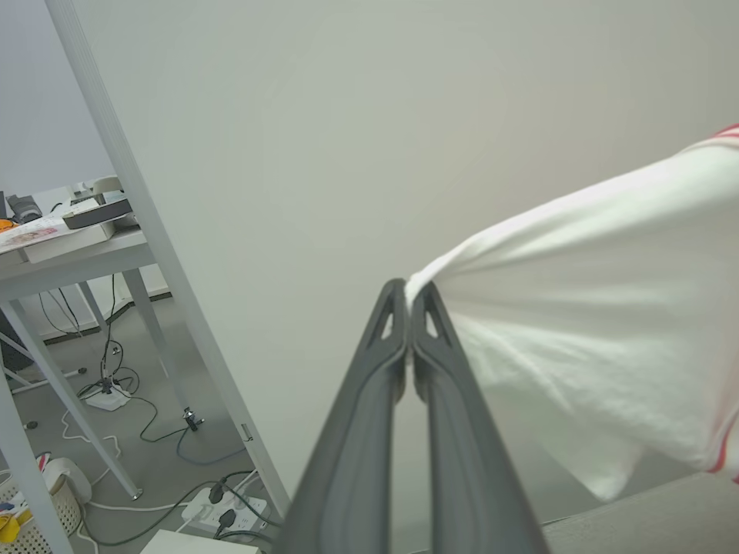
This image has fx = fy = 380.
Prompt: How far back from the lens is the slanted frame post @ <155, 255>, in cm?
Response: ~47 centimeters

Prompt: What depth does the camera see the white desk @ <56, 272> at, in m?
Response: ~0.53 meters

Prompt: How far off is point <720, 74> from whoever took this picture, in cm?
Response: ~39 centimeters

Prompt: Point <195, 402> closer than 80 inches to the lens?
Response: Yes

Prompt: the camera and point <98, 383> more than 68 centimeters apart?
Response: Yes

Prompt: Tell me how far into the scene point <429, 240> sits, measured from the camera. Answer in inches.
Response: ~18 inches

